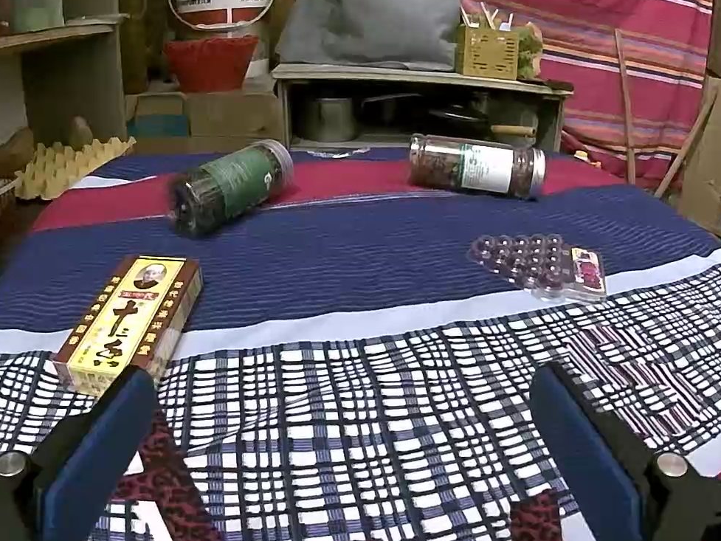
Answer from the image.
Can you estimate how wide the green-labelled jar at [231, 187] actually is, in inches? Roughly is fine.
2 inches
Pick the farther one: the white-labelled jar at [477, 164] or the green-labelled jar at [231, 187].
the white-labelled jar
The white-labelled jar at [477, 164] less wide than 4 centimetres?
no
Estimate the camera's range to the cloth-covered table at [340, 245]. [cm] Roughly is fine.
38 centimetres
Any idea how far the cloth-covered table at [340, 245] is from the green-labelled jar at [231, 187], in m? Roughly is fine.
0.11 metres
